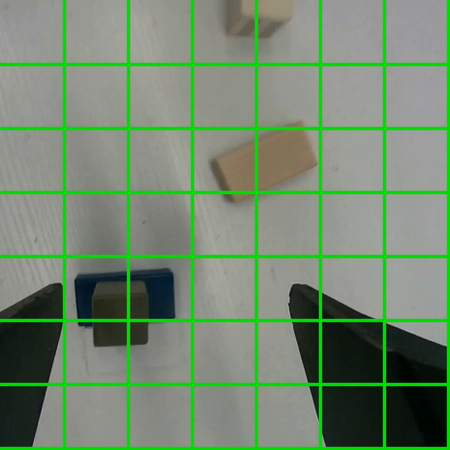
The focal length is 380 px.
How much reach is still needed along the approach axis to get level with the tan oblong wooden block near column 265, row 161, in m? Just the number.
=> 0.098
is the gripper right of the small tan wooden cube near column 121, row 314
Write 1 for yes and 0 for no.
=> 1
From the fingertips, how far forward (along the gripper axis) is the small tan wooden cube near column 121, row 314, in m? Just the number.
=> 0.013
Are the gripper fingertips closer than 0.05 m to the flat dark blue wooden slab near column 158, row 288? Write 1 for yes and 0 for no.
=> 0
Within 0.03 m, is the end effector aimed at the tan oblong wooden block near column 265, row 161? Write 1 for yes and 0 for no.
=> 0
